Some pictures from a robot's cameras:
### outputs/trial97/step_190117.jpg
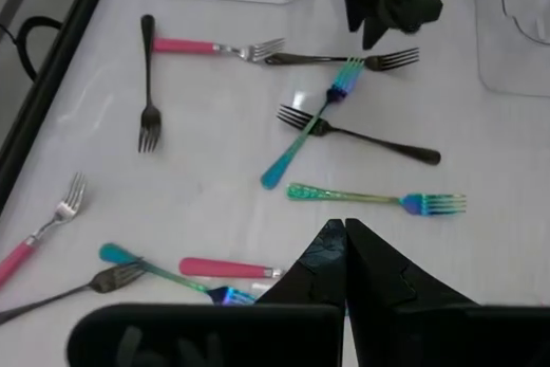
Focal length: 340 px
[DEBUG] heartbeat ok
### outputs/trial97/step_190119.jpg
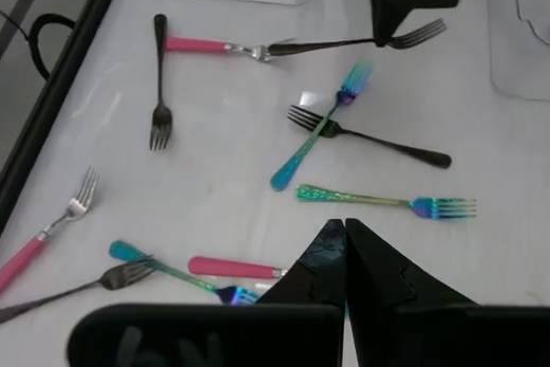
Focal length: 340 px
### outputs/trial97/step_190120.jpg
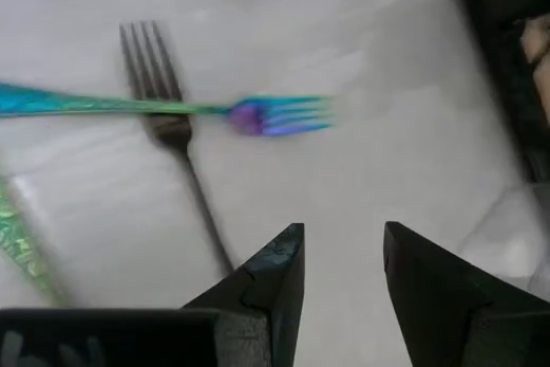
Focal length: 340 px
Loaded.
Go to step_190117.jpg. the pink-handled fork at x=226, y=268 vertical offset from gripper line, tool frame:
Down by 16.6 centimetres.
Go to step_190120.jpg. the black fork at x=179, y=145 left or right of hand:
Left.
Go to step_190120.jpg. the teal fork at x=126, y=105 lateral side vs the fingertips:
Left.
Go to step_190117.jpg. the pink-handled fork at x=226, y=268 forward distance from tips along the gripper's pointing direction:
22.5 centimetres.
